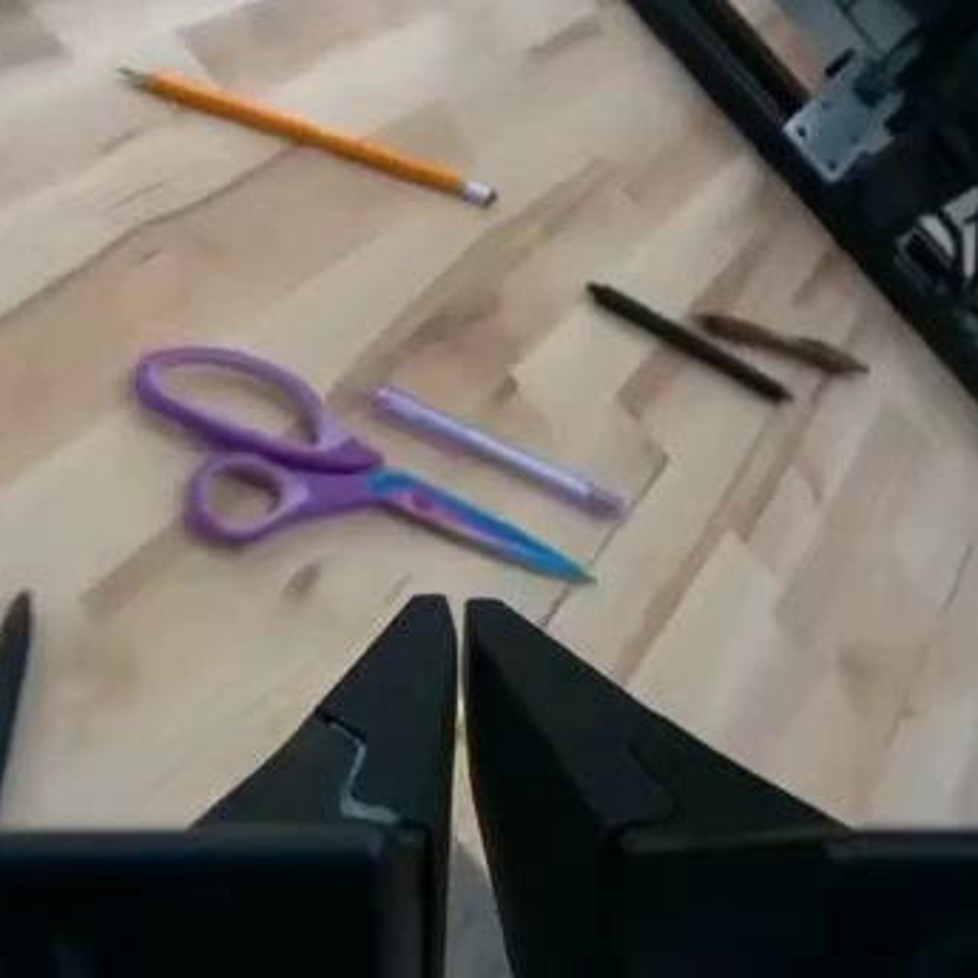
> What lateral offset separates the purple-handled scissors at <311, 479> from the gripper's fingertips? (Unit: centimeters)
Should be 3.5 centimeters left.
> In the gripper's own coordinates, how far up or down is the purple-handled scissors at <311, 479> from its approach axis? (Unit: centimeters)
It's 6.5 centimeters down in the gripper's frame.
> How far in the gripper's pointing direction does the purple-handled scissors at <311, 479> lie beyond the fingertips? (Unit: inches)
9.2 inches from the fingertips.
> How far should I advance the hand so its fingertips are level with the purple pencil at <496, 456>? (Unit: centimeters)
It's 28.5 centimeters.
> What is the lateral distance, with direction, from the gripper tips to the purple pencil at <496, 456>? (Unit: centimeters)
Maybe 4.2 centimeters right.
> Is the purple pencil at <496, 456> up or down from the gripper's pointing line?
Move down.
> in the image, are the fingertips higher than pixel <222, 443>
No.
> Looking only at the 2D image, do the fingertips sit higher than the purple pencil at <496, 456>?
No.
